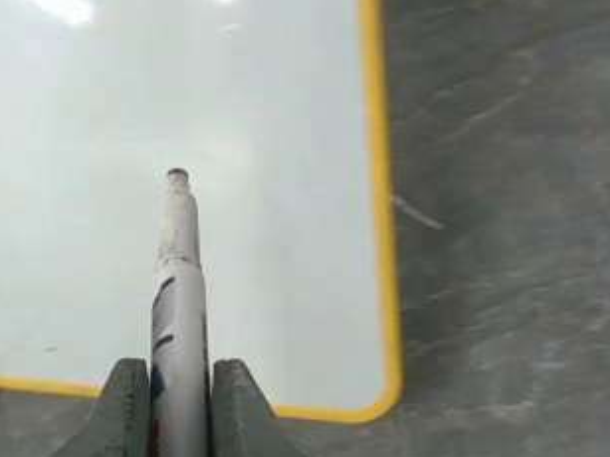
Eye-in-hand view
<question>Please compute the straight-line distance between pixel (4, 357) and pixel (517, 279). Give it in inches. Number only.</question>
<answer>10.3</answer>
<question>For this image, determine the depth of pixel (517, 279). Give it in inches. Number only.</question>
<answer>16.6</answer>
<question>What depth would a depth sensor at the camera report for pixel (278, 335), in inches? Number only.</question>
<answer>15.0</answer>
<question>I'd like to know which is nearer the camera: pixel (26, 2) or pixel (605, 173).</question>
<answer>pixel (26, 2)</answer>
<question>From where this photo was taken, how far away is pixel (54, 365), in inches? Number only.</question>
<answer>16.7</answer>
<question>From pixel (54, 365), how far is pixel (26, 2), in inches? Number only.</question>
<answer>7.3</answer>
<question>Let me know the depth of pixel (78, 214). Give it in inches. Number only.</question>
<answer>14.8</answer>
